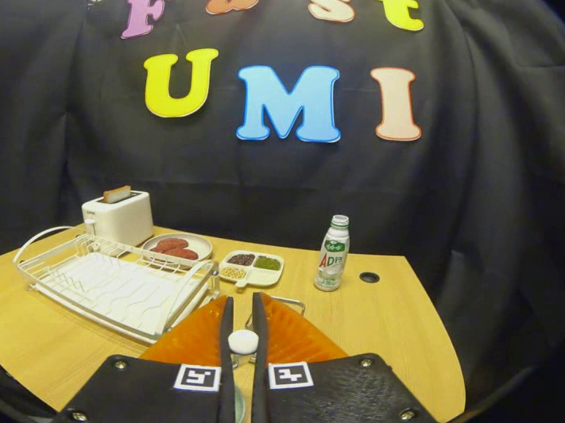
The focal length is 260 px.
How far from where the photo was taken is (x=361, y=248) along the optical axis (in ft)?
2.941

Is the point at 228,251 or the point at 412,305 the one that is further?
the point at 228,251

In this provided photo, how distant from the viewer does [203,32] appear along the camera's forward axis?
70.7cm

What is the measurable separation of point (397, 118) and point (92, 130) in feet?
3.891

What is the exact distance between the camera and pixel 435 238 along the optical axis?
83.3cm

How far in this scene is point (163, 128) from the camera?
0.827 meters

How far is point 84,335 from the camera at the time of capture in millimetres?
305

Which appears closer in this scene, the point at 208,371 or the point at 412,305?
the point at 208,371

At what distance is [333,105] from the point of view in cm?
76.9

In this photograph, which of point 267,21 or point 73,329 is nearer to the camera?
point 73,329

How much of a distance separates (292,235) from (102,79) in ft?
3.520

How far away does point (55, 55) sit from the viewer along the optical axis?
0.568m

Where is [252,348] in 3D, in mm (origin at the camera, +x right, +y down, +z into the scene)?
(-10, 65, 93)

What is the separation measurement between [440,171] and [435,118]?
20.6 centimetres

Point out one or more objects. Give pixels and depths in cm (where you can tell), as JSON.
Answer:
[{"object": "white wire dish rack", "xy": [118, 284]}, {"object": "white toaster", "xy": [118, 216], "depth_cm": 58.5}, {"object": "orange ribbed plate", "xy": [296, 339]}, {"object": "white spoon", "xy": [243, 341]}, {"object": "small bottle", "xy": [333, 255], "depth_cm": 53.9}]

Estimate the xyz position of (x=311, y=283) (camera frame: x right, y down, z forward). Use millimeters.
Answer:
(75, 201, 609)

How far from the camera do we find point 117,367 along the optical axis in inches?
2.24

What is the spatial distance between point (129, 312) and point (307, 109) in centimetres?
80.3
